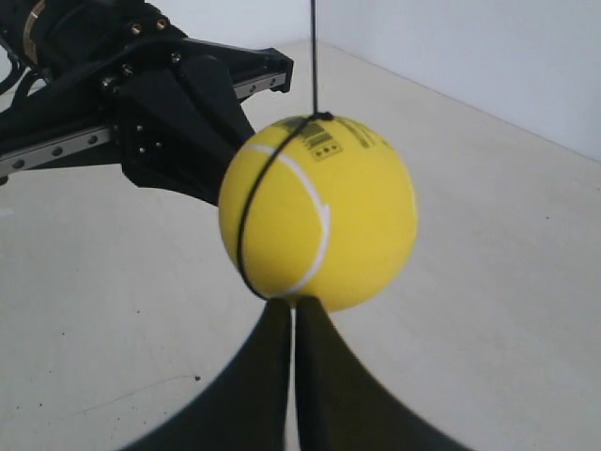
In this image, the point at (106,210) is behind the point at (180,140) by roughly 0.290 metres.
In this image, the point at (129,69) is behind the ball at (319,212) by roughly 0.070 metres.
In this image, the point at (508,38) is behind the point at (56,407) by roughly 0.311 metres.
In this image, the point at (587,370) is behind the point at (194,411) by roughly 0.236 metres.
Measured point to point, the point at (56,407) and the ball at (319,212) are 0.261 metres apart.
